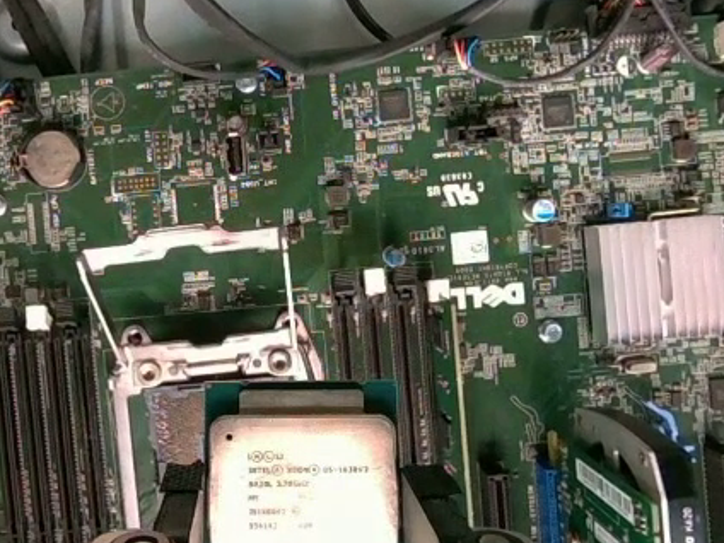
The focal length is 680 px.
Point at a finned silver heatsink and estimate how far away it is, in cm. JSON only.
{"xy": [658, 282], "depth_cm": 22.8}
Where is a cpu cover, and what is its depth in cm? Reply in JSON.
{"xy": [178, 238], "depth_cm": 24.3}
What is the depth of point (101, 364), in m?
0.243
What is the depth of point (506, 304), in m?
0.242
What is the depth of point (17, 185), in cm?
24.4
